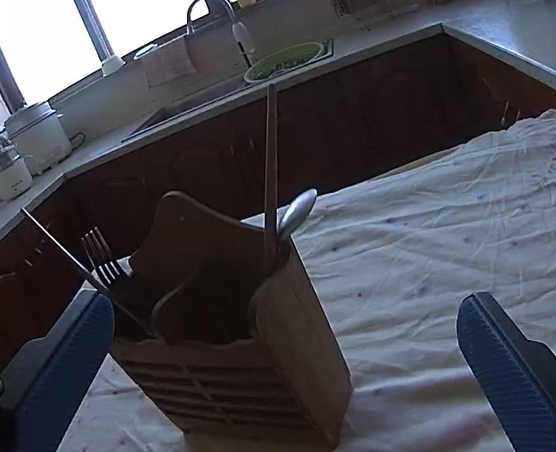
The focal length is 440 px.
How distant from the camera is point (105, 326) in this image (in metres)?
0.11

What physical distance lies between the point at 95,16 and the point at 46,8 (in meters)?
0.32

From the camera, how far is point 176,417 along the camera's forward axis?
331 millimetres

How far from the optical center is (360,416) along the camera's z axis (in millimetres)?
296

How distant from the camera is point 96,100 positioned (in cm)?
197.4

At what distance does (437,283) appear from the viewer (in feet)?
1.24

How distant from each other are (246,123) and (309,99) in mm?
213

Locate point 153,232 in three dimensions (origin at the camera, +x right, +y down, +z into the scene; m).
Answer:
(-0.089, 0.006, 0.309)

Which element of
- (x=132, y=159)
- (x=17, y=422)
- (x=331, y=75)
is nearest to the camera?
(x=17, y=422)

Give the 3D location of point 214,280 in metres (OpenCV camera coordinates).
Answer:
(-0.043, 0.038, 0.299)

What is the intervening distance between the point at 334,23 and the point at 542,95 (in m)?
1.21

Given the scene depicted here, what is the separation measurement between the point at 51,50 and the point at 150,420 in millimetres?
2285

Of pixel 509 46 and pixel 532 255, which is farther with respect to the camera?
pixel 509 46

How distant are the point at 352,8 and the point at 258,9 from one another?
16.40 inches

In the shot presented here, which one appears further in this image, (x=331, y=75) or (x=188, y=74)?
(x=188, y=74)

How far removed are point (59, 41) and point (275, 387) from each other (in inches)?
92.69

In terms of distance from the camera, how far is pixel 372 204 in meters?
0.53

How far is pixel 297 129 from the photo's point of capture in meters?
1.35

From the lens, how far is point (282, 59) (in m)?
1.50

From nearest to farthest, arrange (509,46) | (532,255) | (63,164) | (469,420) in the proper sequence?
1. (469,420)
2. (532,255)
3. (509,46)
4. (63,164)

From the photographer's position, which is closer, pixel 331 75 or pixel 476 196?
pixel 476 196

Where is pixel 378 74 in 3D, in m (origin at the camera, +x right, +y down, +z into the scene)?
(0.299, -0.443, 1.228)

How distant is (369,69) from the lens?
1224mm
